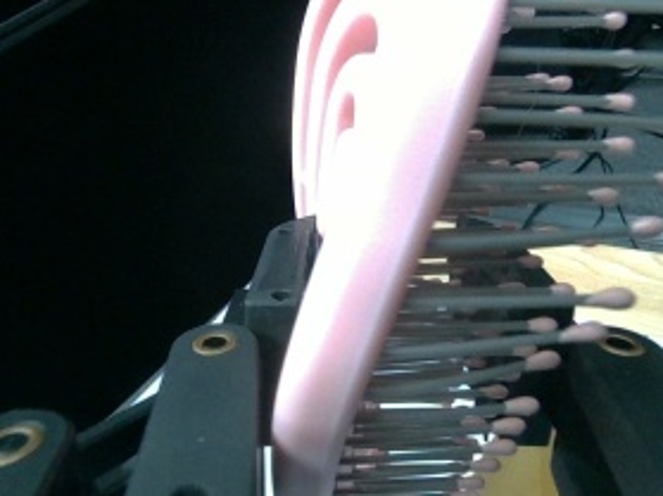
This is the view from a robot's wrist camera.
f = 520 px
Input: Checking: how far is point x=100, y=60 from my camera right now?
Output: ~37.7 in
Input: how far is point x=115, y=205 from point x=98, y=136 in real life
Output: ~5.5 in
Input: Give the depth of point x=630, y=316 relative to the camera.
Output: ~14.5 in
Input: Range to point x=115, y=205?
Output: ~41.0 in
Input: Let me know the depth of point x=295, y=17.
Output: ~48.5 in
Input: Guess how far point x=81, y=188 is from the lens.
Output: ~39.2 in
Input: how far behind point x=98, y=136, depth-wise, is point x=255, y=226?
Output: ~11.6 in
